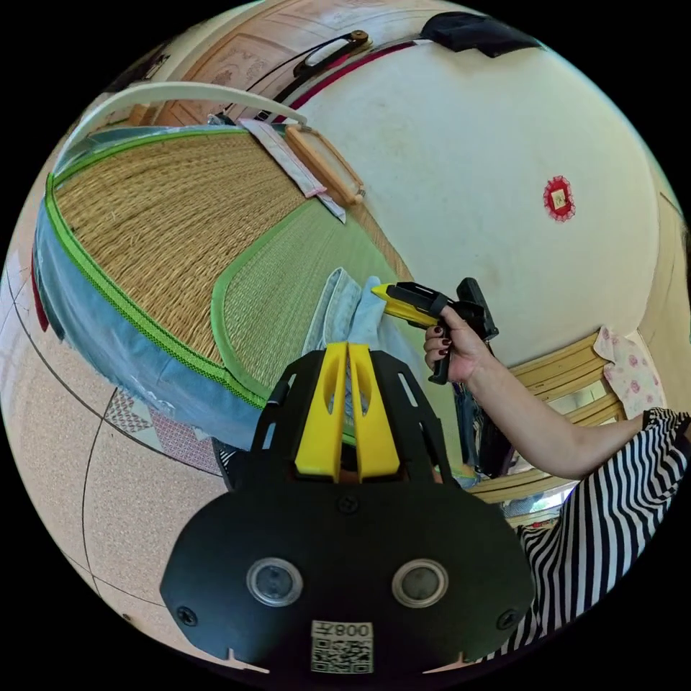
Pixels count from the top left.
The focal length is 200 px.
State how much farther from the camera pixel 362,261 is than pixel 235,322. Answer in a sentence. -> It's 49.1 cm farther away.
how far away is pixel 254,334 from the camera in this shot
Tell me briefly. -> Somewhere near 27.8 cm.
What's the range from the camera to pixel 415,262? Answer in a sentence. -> It's about 136.8 cm away.
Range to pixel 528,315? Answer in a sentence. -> Pixel 528,315 sits about 146.1 cm away.
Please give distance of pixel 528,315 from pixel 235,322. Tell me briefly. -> Roughly 223.8 cm.
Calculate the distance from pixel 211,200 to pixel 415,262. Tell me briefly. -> About 138.6 cm.
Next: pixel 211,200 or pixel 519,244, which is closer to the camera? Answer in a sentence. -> I'd say pixel 211,200.
